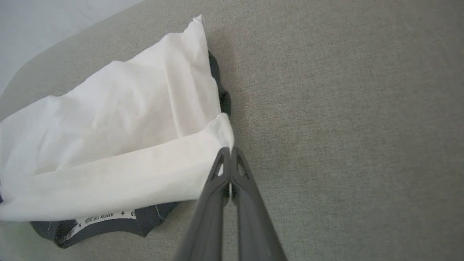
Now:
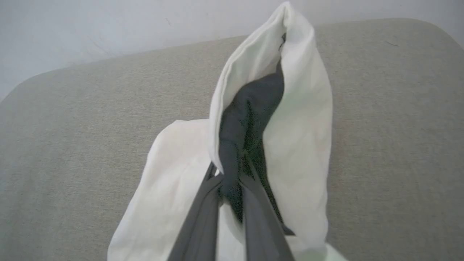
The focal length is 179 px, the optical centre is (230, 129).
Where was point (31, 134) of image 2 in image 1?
[31, 98]
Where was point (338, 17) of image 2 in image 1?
out of view
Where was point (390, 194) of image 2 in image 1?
[411, 65]
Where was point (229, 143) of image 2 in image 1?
moved
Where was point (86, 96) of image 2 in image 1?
[77, 53]
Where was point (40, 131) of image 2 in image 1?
[38, 94]
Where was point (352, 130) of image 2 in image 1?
[359, 13]
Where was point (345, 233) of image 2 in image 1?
[361, 112]
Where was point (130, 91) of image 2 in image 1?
[117, 36]
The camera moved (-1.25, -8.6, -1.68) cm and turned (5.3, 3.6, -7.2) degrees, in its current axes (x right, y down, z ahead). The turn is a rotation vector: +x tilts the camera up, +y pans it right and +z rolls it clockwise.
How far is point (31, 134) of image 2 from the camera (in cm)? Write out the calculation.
Match in image 1: (31, 98)
Lens distortion: too large to triangulate
Depth ≈ 31.5 cm
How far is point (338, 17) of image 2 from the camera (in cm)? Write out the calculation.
Match in image 1: out of view, so can't triangulate
Depth ≈ 42.8 cm
